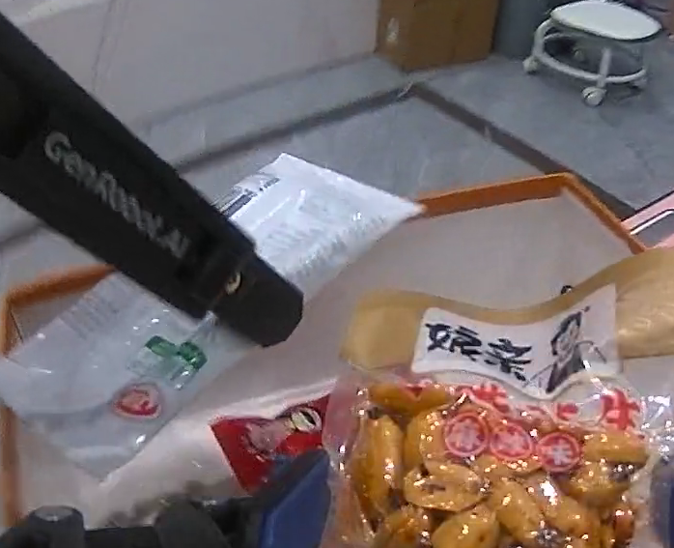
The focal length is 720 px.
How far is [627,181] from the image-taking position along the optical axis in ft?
4.318

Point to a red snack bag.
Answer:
[276,439]

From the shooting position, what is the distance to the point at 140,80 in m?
1.446

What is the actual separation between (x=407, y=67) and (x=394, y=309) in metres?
1.578

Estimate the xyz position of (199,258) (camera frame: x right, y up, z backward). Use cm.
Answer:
(-2.4, 0.3, -12.6)

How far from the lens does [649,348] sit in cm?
13.6

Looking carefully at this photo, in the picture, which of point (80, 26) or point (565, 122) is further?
point (565, 122)

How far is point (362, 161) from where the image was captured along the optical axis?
135.7cm

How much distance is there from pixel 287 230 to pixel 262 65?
1457 millimetres

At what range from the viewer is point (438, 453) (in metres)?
0.132

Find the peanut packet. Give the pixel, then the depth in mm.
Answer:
[508,468], 128 mm

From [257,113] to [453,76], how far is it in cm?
47.2

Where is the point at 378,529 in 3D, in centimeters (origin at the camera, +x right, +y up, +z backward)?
(0.6, -4.7, -13.0)

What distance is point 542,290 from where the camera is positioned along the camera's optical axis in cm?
40.9

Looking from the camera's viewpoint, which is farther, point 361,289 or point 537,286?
point 537,286

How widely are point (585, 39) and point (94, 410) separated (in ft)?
5.098

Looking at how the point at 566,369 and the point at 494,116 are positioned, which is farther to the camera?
the point at 494,116

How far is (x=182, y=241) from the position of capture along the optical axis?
123 mm

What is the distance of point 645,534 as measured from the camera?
0.120m
